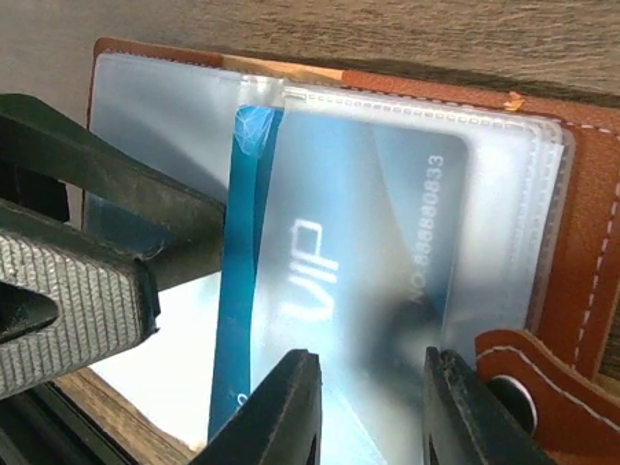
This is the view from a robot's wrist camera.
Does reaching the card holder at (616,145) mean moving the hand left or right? right
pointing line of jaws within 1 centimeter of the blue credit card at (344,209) No
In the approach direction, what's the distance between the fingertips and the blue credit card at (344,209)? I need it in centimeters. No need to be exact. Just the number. 2
